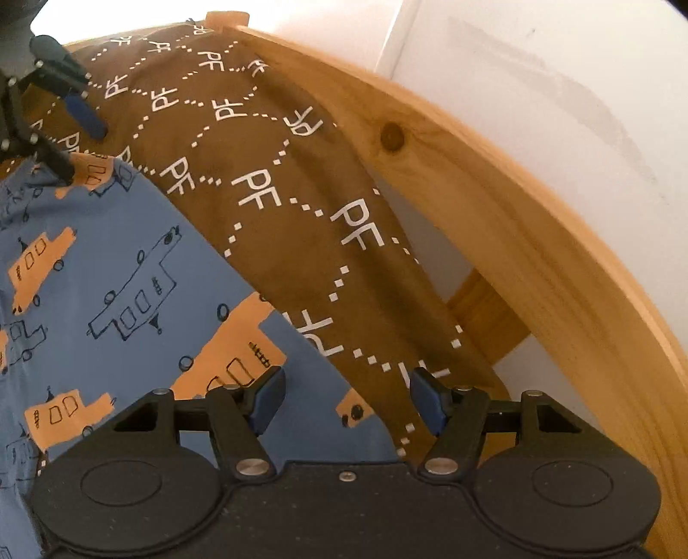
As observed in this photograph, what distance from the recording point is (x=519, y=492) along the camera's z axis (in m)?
0.04

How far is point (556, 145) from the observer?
0.15 meters

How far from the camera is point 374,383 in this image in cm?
17.3

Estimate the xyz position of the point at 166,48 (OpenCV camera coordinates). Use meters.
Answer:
(-0.194, -0.267, 0.226)

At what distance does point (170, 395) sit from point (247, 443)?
1.41 inches

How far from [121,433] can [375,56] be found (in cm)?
30.1

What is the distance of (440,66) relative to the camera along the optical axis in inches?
7.88

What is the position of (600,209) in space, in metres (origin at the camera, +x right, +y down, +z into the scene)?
(0.137, -0.047, 0.130)

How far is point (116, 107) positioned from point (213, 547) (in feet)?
1.14

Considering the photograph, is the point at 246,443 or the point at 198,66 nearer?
the point at 246,443

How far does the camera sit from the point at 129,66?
8.40 inches

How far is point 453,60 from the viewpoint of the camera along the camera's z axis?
0.19 m

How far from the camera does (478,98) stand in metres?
0.18

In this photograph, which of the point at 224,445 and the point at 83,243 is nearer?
the point at 224,445

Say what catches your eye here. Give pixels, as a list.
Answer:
- pale wooden rail (516, 207)
- brown cloth (301, 207)
- white wall (538, 86)

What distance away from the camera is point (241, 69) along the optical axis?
245 millimetres

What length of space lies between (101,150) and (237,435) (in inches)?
11.79

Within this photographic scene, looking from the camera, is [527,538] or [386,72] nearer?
[527,538]
